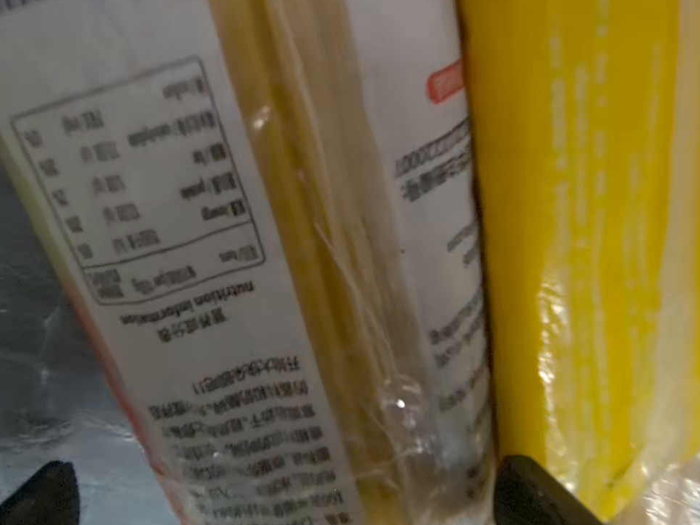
* **pixel 635,327 distance from viewpoint:** 4.0 inches
* **straight-line distance pixel 56,492 to pixel 400,111:** 3.4 inches
* **distance camera to pixel 529,192:** 3.4 inches
